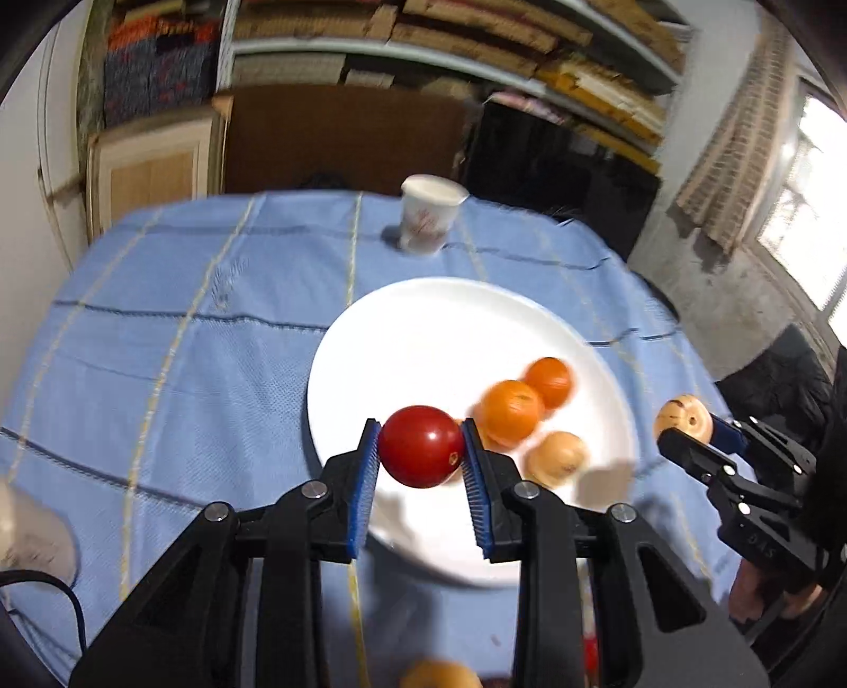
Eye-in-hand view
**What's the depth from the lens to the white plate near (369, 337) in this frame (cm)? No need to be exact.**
25 centimeters

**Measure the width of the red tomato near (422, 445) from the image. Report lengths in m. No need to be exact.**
0.03 meters

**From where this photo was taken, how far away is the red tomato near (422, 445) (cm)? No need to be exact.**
10 centimeters

